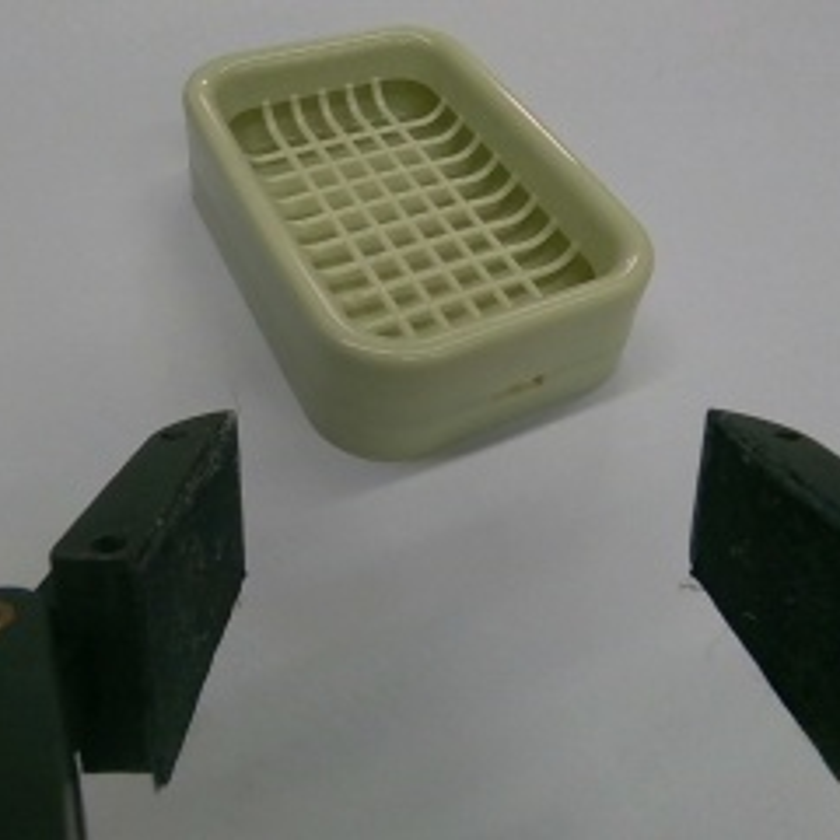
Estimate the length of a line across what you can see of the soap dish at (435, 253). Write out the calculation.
Physical size ≈ 8.8 cm
Opposite edges: (249, 301), (559, 146)
Apparent size = √((559 − 249)² + (301 − 146)²) = 347 px
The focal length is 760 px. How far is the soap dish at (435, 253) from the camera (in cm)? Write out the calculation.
Distance = focal length × physical size ÷ apparent size = 760 × 8.8 ÷ 347 = 19.3 cm
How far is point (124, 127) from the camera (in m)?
0.24
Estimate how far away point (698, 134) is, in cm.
26.0
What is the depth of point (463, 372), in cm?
16.0
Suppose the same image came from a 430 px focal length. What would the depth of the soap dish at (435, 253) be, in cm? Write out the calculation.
Distance = focal length × physical size ÷ apparent size = 430 × 8.8 ÷ 347 = 10.9 cm
